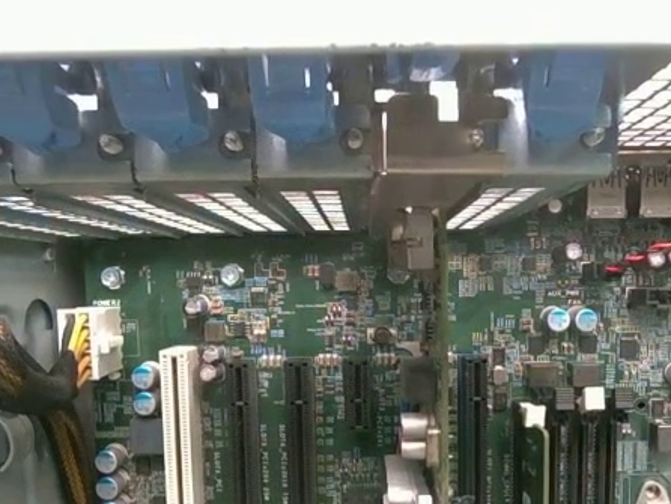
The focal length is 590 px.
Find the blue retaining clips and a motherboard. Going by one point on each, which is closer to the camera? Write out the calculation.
Blue retaining clips: pixel (291, 101), depth ≈ 8.7 cm
Motherboard: pixel (313, 327), depth ≈ 21.1 cm
Comparison: 8.7 < 21.1
Closer to the camera: blue retaining clips
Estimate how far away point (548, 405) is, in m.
0.20
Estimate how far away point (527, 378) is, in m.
0.21
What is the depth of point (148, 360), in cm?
21.0
